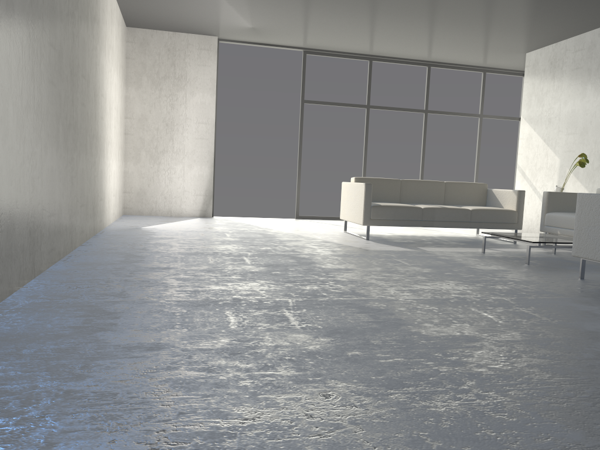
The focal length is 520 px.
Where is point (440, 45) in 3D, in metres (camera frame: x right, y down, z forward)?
(1.92, -2.44, 7.10)

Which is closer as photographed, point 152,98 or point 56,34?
point 56,34

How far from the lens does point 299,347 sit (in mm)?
1849

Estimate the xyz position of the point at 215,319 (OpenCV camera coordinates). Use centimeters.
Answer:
(-35, 39, 216)

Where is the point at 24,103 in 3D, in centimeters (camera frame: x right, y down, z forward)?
(-135, -60, 254)

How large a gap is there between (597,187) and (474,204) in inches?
53.5

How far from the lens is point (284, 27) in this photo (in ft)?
21.5

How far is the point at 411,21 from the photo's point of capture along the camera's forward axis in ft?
20.0

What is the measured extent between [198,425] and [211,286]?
159 centimetres

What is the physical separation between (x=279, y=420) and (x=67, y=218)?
283cm

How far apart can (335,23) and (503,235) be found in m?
3.35

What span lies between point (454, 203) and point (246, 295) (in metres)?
4.21

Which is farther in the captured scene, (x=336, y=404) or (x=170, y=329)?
(x=170, y=329)

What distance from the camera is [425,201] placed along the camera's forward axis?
20.1ft

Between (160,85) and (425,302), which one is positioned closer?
(425,302)

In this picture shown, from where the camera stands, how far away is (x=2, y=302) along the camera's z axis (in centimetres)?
227

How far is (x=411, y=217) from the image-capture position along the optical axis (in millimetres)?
5457

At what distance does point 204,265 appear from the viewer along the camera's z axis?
135 inches

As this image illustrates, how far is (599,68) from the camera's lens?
598 centimetres

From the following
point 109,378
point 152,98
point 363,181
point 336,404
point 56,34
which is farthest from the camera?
point 152,98

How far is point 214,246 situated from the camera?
14.3 feet

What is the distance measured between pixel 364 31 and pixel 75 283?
517cm

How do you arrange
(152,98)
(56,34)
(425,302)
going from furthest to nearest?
(152,98)
(56,34)
(425,302)
